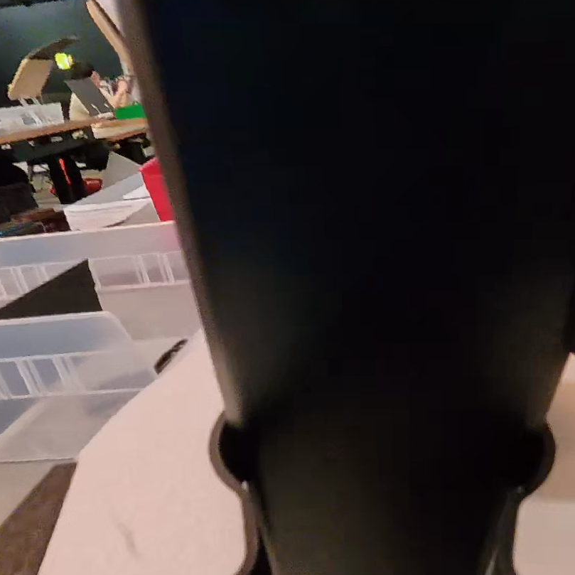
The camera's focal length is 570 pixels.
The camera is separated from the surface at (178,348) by forty-five centimetres.
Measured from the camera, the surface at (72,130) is three hundred seventy-five centimetres away.
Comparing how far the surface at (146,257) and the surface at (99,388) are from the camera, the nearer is the surface at (99,388).
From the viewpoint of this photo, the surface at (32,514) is eight centimetres away.
